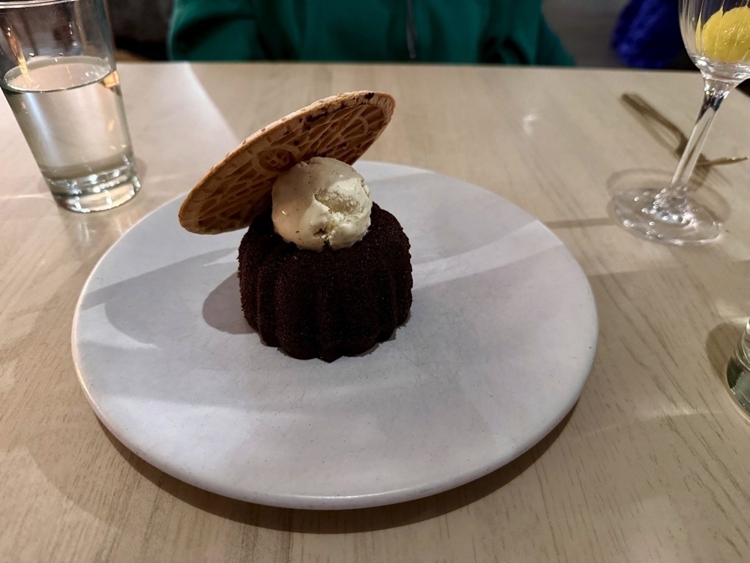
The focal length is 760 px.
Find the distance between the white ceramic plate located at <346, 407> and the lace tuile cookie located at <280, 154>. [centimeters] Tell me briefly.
It comes to 11.2 centimeters.

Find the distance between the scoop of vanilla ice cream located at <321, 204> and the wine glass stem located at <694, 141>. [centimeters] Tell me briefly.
It comes to 24.1 centimeters.

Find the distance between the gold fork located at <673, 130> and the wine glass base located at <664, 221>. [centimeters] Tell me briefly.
It comes to 13.9 centimeters.

